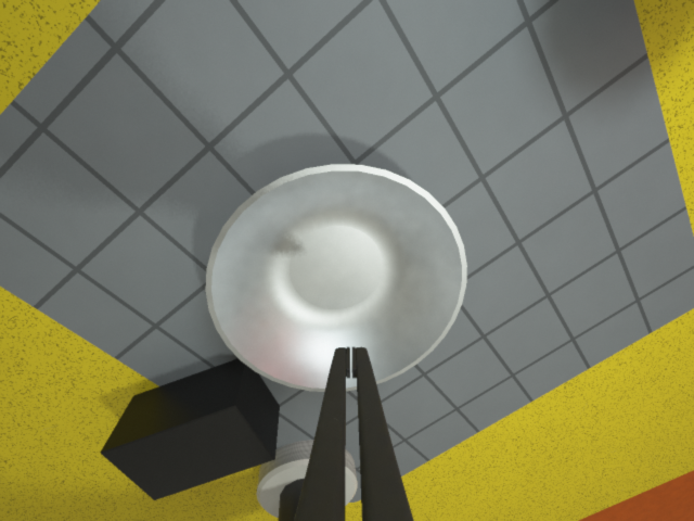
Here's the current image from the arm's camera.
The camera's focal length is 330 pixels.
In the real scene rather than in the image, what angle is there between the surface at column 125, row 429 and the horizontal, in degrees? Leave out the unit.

90

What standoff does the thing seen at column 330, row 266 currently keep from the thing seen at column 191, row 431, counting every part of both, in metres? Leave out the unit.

0.02

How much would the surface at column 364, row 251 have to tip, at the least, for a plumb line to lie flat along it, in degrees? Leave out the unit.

90

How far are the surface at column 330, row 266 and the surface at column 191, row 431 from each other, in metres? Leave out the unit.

0.14

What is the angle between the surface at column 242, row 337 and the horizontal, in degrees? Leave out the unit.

60

